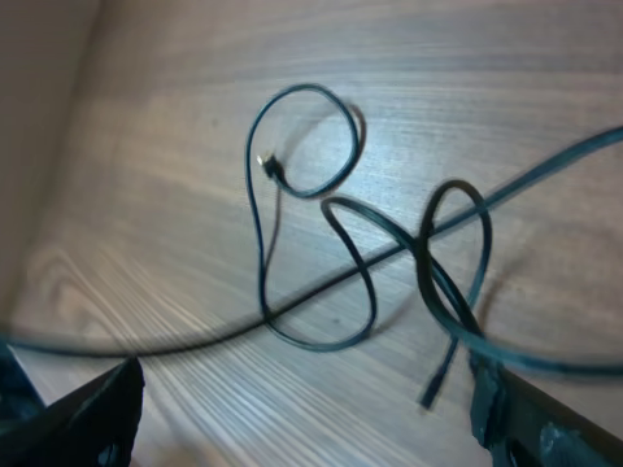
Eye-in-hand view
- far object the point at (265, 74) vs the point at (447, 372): The point at (265, 74).
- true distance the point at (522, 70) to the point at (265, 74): 11 in.
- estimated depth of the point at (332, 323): 14 in.
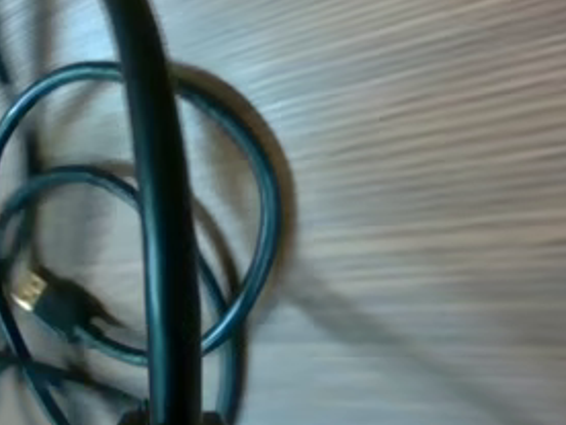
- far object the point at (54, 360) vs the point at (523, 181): The point at (54, 360).
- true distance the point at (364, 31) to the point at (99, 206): 4 in.
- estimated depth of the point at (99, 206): 9 in.
